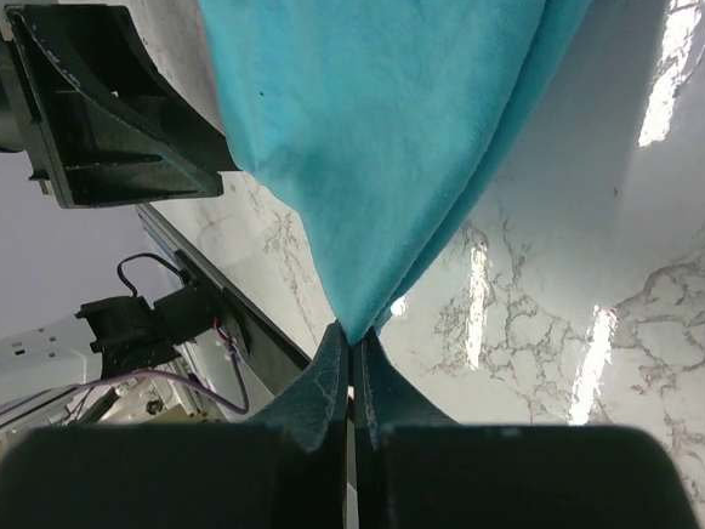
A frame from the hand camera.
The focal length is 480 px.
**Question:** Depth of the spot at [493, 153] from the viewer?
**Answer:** 13.6cm.

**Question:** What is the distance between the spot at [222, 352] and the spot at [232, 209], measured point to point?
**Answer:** 39.4cm.

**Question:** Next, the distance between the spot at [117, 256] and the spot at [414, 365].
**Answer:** 73.0cm.

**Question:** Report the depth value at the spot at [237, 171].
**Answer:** 34.8cm.

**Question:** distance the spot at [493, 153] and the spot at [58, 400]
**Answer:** 93.1cm.

